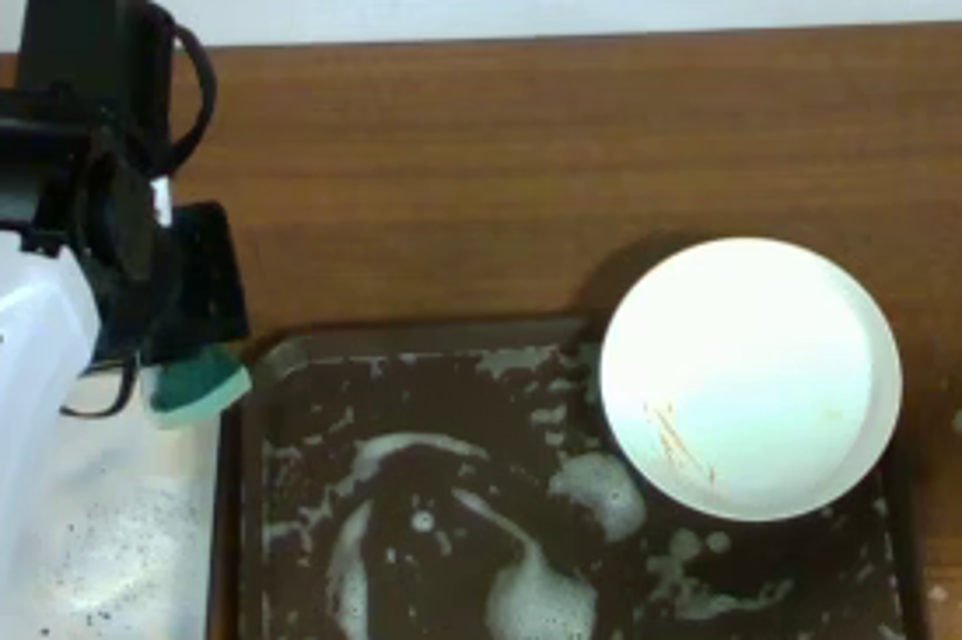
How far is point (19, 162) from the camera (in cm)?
55.6
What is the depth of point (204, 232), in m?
0.742
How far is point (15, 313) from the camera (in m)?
0.527
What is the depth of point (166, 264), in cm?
68.6
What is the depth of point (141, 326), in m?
0.705
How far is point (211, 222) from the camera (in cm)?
74.2
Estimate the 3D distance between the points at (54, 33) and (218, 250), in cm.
14.3
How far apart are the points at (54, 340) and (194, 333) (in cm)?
19.4
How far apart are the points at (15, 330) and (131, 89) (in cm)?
15.9
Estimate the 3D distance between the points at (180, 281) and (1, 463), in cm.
22.2
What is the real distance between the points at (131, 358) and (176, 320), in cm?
2.8
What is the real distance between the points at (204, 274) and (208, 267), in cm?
0.4
